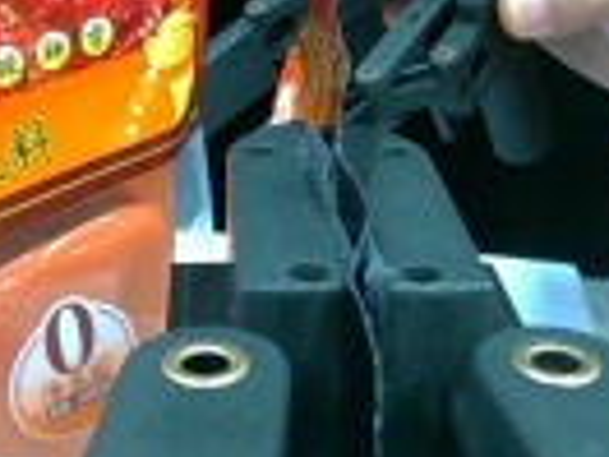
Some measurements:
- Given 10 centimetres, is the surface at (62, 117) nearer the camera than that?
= nope
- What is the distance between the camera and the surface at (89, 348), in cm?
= 23.3
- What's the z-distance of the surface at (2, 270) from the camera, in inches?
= 8.4
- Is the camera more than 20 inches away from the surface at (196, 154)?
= nope
